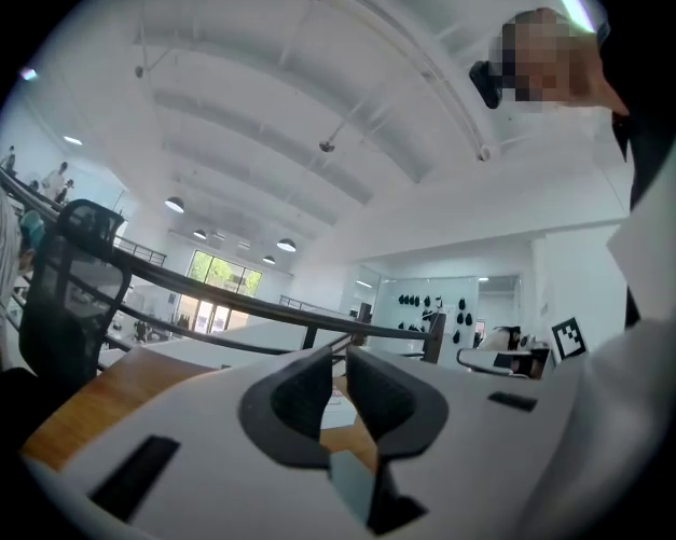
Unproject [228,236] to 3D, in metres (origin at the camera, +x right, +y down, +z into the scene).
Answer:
(-4.163, -1.268, 5.422)

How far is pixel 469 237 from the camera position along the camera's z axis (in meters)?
1.645

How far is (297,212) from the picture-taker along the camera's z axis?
4.700 metres

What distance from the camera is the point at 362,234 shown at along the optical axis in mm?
3583

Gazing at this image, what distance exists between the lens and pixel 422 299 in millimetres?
3936

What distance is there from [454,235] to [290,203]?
12.914 ft

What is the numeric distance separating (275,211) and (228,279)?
11.253 ft

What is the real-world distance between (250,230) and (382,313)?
219.15 inches

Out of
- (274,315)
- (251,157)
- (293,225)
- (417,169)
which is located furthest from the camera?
(293,225)

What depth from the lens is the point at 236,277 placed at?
593.9 cm

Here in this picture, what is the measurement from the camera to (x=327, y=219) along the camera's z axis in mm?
4776

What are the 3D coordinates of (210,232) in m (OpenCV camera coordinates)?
(-4.777, -1.419, 5.126)

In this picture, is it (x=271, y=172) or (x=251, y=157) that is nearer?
(x=251, y=157)

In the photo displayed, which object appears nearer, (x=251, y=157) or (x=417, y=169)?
(x=417, y=169)

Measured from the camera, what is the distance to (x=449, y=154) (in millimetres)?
1920

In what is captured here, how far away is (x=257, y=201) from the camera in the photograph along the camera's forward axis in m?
4.413

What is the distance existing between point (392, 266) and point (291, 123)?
3962mm

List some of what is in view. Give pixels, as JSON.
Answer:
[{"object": "notebook", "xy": [350, 482]}]
